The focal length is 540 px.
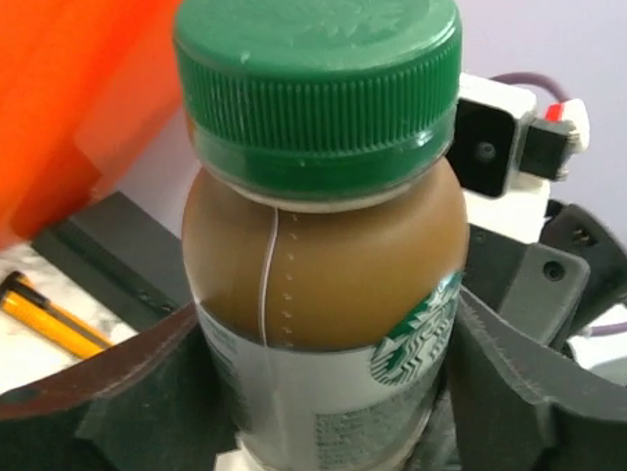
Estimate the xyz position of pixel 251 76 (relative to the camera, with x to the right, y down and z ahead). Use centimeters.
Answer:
(-0.7, -1.9, 6.6)

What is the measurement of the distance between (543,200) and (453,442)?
0.392 feet

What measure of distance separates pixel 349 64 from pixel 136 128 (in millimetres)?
542

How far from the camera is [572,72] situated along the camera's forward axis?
1.925ft

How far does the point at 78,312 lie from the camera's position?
53.8 cm

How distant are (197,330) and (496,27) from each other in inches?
22.95

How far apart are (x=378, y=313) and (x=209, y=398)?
54 millimetres

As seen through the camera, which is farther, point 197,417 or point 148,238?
point 148,238

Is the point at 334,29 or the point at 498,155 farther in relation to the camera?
the point at 498,155

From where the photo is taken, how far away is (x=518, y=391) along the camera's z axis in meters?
0.075

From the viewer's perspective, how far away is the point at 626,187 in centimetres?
61.8

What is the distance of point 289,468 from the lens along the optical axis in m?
0.118

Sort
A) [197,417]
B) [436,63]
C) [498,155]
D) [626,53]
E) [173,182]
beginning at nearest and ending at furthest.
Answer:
[436,63], [197,417], [498,155], [626,53], [173,182]

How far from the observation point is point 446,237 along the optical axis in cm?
8.9

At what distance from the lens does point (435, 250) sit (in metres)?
0.087

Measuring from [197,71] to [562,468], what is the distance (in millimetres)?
65

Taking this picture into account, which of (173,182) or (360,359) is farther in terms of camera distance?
(173,182)

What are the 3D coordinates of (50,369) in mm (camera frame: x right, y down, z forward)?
(-219, 112, 474)

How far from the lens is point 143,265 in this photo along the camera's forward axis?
568mm

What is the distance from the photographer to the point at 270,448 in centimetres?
11.5

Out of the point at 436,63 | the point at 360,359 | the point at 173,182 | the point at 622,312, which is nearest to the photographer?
the point at 436,63

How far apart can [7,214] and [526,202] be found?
1.429 ft

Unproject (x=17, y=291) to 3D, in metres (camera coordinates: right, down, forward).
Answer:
(-0.253, 0.048, 0.488)
